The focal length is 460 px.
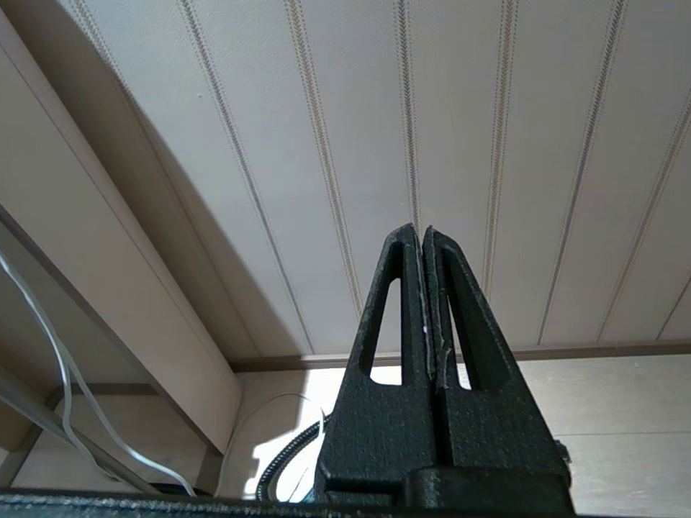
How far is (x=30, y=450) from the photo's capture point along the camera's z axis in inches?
43.32

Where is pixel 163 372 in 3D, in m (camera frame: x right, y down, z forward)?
(-0.300, 0.187, 0.780)

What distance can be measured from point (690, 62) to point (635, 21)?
0.097 m

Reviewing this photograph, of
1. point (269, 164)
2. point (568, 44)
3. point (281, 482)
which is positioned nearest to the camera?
point (568, 44)

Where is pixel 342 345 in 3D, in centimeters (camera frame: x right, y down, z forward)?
(-0.7, 20.1, 107.8)

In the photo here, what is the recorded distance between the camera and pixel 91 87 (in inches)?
25.05

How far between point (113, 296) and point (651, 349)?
3.479 ft

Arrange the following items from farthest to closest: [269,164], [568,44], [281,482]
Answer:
[281,482] > [269,164] > [568,44]

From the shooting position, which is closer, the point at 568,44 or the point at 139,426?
the point at 568,44

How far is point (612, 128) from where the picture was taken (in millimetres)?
598

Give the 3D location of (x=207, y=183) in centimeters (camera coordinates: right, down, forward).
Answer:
(-21.7, -11.9, 74.4)

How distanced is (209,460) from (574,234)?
2.848ft

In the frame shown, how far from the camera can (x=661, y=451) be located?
857 millimetres

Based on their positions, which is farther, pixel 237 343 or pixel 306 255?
pixel 237 343

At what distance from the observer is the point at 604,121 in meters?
0.592

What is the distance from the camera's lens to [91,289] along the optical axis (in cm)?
62.1

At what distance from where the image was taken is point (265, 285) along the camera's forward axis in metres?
0.929

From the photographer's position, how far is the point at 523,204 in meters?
0.711

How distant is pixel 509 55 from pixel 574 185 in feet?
0.793

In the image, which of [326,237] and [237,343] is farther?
[237,343]

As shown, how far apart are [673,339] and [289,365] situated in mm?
876

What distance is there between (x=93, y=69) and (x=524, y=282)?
763mm

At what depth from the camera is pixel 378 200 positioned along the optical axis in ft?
2.415
